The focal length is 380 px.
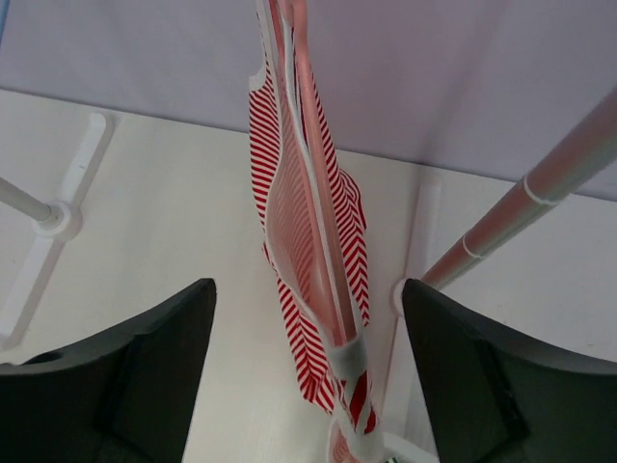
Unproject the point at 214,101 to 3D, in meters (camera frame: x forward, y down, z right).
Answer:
(0.546, -0.194, -0.142)

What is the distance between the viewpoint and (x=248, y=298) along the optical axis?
51.8 cm

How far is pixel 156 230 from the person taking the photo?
1.812 feet

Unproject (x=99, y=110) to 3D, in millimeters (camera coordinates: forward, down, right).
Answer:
(621, -208, -353)

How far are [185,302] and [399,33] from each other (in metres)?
0.36

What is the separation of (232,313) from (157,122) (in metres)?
0.34

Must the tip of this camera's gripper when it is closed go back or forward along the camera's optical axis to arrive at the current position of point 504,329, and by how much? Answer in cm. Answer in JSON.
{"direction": "back", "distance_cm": 5.9}

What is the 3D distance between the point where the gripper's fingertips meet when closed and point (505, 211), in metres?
0.13

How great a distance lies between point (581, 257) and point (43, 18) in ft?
2.53

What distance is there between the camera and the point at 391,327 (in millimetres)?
502

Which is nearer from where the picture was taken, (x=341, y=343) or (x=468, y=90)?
(x=341, y=343)

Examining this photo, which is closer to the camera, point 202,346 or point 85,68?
point 202,346

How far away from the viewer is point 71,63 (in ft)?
1.74

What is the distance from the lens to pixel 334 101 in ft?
1.61

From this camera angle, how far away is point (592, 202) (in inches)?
22.00

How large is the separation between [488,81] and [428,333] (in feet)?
1.25

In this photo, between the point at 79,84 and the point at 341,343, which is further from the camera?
the point at 79,84

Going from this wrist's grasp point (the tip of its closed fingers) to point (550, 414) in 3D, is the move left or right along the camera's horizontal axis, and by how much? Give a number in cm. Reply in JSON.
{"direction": "right", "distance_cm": 3.8}

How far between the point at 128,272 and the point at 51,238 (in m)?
0.12

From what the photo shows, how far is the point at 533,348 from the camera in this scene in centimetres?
7.7

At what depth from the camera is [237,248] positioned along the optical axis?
541mm

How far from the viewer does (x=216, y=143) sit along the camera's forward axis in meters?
0.60

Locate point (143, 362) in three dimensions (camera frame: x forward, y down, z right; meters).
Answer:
(0.084, 0.028, -0.038)

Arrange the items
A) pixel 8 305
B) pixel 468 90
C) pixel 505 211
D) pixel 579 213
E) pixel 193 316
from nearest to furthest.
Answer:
1. pixel 193 316
2. pixel 505 211
3. pixel 468 90
4. pixel 8 305
5. pixel 579 213

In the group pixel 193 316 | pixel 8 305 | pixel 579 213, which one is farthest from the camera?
pixel 579 213

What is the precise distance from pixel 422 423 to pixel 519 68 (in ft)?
1.35

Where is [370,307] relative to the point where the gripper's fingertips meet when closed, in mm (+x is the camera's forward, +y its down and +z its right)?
(362, 77, 81)
